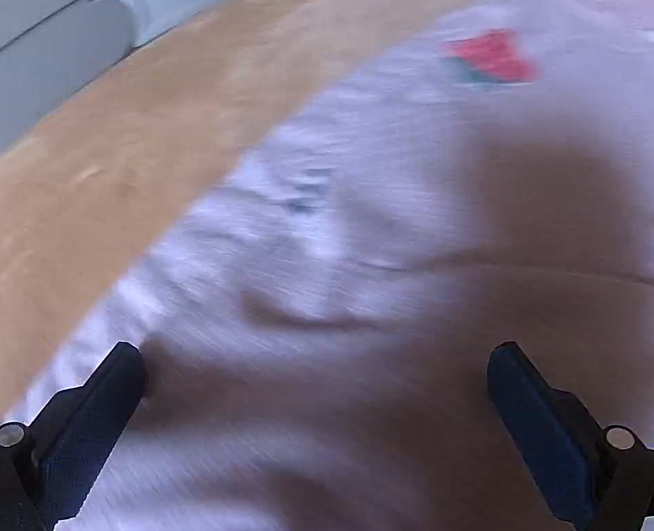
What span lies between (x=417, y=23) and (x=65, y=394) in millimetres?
286

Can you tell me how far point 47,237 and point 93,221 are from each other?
0.091 ft

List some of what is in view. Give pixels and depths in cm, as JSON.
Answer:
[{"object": "beige blanket", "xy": [95, 153], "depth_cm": 20.6}, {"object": "pale lilac small garment", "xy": [452, 222], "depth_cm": 14.1}]

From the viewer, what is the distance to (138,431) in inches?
4.28

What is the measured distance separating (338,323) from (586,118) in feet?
0.548

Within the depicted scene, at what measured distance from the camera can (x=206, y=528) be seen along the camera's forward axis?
0.303ft

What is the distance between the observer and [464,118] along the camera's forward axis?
0.571 feet

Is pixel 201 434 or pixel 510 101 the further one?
pixel 510 101

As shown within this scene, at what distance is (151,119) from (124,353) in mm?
159

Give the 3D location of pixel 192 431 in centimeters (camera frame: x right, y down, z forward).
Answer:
(-3.7, 4.7, 10.9)

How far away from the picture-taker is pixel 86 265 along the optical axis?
0.159 meters

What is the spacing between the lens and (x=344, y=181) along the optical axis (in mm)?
151

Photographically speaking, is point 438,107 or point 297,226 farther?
point 438,107

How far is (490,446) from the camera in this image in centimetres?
10.1

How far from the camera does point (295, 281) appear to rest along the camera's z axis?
0.129 metres

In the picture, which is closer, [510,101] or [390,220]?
[390,220]

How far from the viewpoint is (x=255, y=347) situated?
122mm

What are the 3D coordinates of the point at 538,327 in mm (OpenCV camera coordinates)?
(65, 20, 118)
